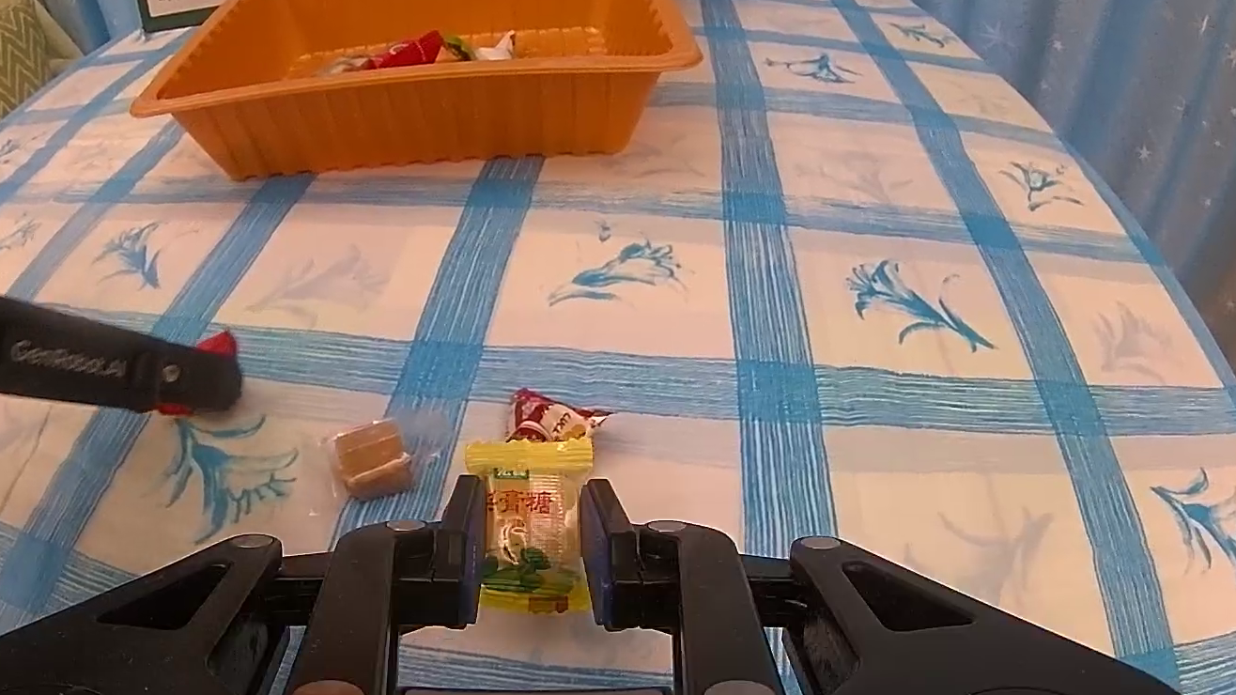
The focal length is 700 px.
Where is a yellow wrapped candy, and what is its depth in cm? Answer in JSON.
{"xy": [529, 528], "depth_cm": 13.2}
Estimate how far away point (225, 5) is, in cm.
38.7
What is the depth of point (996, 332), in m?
0.235
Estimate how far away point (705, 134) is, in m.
0.352
